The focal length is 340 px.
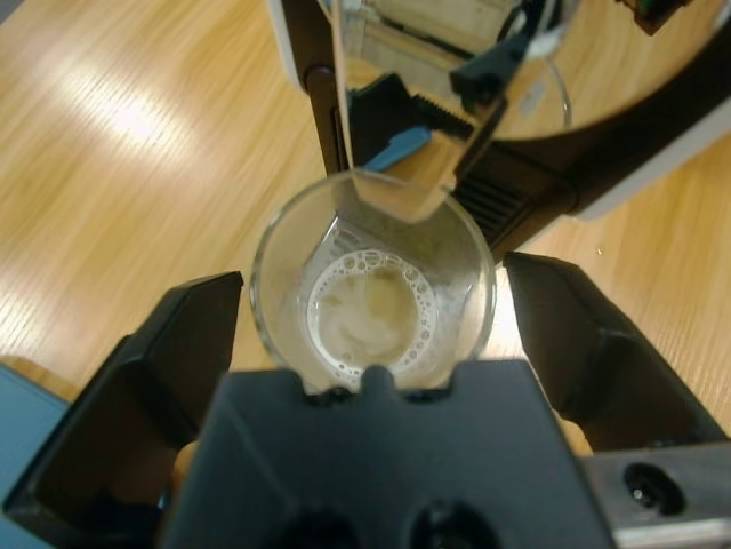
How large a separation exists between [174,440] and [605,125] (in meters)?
0.12

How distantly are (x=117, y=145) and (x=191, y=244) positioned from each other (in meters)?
0.09

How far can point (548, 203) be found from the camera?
0.325 ft

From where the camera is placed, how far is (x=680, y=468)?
0.153ft

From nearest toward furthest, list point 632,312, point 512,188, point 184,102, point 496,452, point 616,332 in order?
point 496,452
point 616,332
point 512,188
point 632,312
point 184,102

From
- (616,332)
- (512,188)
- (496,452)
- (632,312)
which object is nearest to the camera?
(496,452)

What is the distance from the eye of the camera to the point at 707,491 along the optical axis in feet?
0.14

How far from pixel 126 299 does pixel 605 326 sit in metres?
0.24

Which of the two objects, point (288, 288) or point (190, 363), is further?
point (288, 288)

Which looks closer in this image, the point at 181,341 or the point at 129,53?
the point at 181,341

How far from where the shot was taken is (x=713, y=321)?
0.701 feet

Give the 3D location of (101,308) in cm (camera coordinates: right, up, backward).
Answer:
(-16.4, -0.7, -20.4)

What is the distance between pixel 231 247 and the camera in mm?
214

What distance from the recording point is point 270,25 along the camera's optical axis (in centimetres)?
25.1

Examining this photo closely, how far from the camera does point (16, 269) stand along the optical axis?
0.679ft

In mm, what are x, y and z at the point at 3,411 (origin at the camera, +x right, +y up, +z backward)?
(-213, -66, -187)

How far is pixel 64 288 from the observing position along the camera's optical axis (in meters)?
0.20

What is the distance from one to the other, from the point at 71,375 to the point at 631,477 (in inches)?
10.21

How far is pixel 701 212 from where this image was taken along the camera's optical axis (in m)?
0.23

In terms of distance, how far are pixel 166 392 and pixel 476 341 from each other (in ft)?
0.27

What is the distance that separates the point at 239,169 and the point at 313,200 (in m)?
0.15

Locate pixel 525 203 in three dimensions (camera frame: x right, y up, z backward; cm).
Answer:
(4.7, 2.9, -10.4)

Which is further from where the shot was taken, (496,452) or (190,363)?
(190,363)
